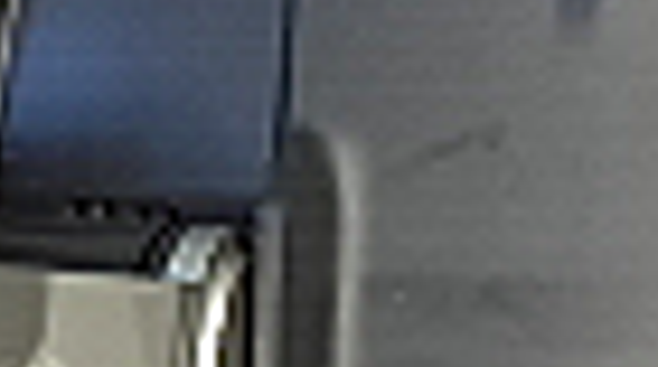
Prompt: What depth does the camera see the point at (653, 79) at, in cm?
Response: 38.5

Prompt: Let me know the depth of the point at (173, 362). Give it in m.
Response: 0.318

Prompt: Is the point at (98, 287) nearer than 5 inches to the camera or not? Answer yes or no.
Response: no

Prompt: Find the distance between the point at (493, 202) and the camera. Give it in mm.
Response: 389

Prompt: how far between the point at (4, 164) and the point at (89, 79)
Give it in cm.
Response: 6.9

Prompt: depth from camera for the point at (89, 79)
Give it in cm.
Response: 47.4

